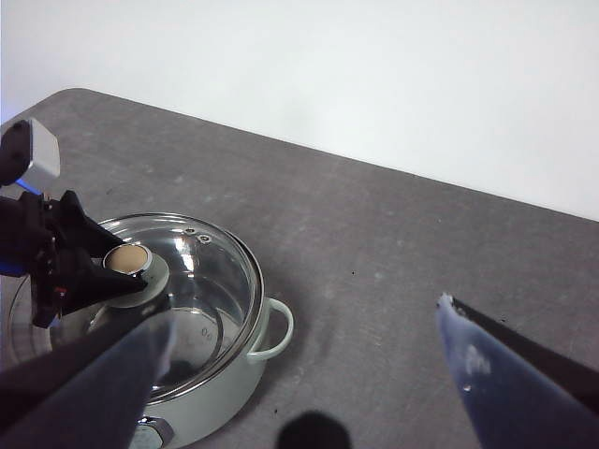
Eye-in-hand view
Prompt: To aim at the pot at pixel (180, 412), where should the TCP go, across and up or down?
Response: Jog 117 mm to the left and 235 mm down.

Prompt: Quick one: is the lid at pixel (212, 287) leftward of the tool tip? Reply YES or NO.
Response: YES

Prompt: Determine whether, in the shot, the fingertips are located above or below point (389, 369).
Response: The fingertips appear above point (389, 369) in the shot.

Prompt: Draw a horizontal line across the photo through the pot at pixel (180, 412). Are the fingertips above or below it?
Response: In the photo, the fingertips are above the pot at pixel (180, 412).

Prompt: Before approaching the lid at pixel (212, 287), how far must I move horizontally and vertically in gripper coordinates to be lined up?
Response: To line the gripper up with the lid at pixel (212, 287) in its own frame, it should move 124 mm to the left and 210 mm down.

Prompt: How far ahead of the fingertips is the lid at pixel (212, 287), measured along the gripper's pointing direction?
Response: Looks like 376 mm.

